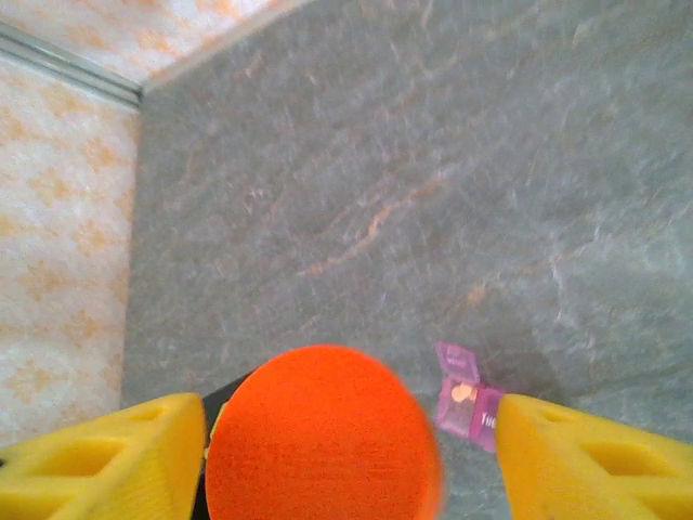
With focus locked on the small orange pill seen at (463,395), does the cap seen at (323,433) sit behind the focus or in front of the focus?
in front of the focus
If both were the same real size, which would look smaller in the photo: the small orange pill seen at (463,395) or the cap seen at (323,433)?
the small orange pill
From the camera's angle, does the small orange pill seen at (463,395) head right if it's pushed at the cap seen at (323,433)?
no
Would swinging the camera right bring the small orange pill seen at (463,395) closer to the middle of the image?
yes
